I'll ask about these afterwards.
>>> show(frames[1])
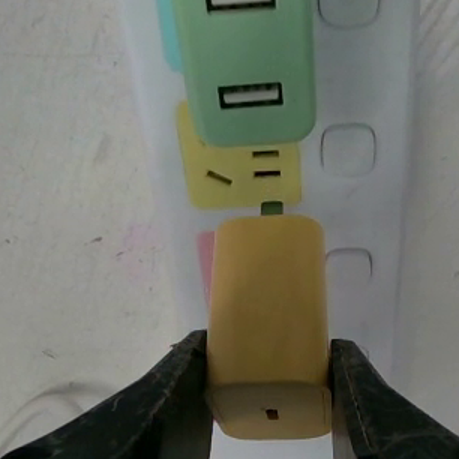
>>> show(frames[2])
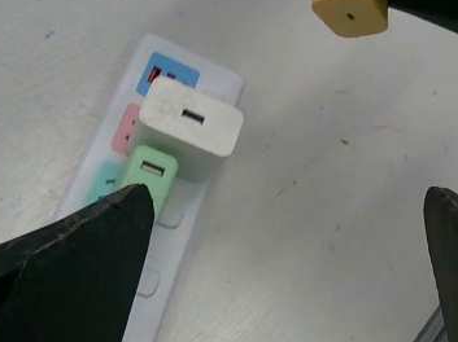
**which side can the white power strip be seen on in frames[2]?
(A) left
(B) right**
(A)

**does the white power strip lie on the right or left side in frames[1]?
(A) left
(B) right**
(B)

